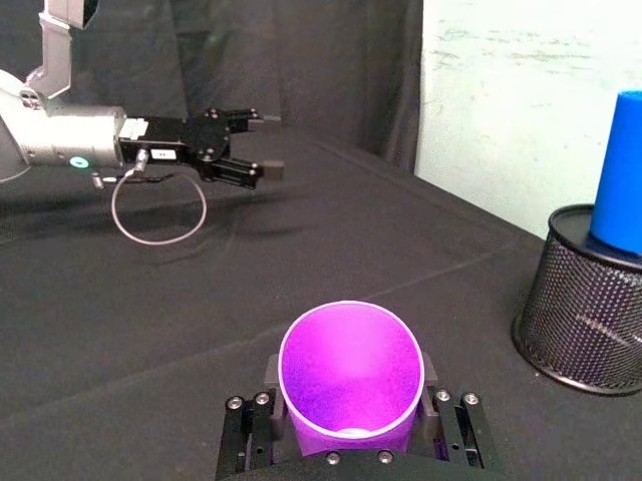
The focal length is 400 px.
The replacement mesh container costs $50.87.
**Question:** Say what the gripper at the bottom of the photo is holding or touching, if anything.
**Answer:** The gripper is holding a purple cup.

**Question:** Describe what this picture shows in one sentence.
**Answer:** A gripper's jaws are around a purple cup above a dark cloth-covered surface, with another robot arm at the upper left and a blue object on a black mesh container at the right.

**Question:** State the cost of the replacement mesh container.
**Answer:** The replacement mesh container costs $50.87.

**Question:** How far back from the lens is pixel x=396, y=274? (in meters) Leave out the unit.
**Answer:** 0.375

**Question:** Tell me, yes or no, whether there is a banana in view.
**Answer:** No, there is no banana in view.

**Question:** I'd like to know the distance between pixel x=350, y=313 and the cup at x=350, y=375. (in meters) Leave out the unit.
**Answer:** 0.032

